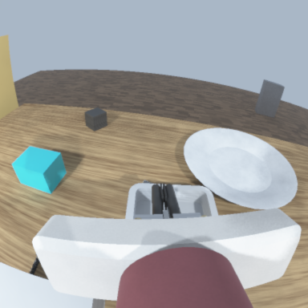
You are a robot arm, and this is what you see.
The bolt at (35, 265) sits 13.8 cm from the camera.
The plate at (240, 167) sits 29.0 cm from the camera.
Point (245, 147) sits 33.9 cm from the camera.
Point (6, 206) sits 19.3 cm from the camera.
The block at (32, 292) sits 8.8 cm from the camera.
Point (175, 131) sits 37.9 cm from the camera.
